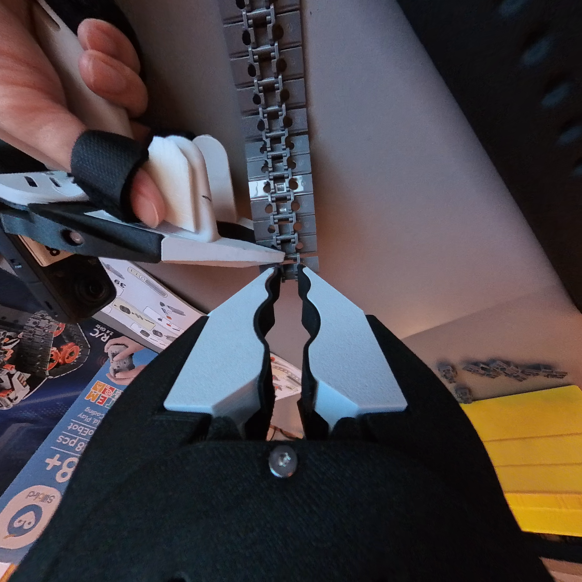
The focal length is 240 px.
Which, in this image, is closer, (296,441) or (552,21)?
(296,441)

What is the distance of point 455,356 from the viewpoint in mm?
273

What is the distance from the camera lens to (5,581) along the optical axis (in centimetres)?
27.4

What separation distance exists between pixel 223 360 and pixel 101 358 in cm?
34.5

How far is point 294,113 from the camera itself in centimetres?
13.3

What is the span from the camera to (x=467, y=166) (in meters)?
0.149

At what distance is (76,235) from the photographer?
0.116 m

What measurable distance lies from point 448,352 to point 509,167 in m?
0.198

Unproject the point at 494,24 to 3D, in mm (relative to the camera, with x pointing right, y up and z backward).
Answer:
(81, 106, -97)

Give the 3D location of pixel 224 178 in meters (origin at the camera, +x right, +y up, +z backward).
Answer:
(-0.040, 0.068, -0.148)

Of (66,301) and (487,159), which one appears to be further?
(66,301)

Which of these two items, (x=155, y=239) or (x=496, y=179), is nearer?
(x=155, y=239)

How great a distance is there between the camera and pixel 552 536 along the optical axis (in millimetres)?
1019

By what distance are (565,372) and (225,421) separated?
359mm

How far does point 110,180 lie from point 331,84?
0.399 ft

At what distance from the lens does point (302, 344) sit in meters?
0.305

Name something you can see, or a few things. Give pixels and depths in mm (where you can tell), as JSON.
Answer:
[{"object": "instruction sheet", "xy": [142, 302], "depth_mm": 290}, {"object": "grey toy track chain", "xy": [274, 126]}, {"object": "yellow bin", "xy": [519, 456], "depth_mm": 259}, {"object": "blue toy kit box", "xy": [47, 409], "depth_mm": 270}]

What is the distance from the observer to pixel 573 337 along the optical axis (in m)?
0.226
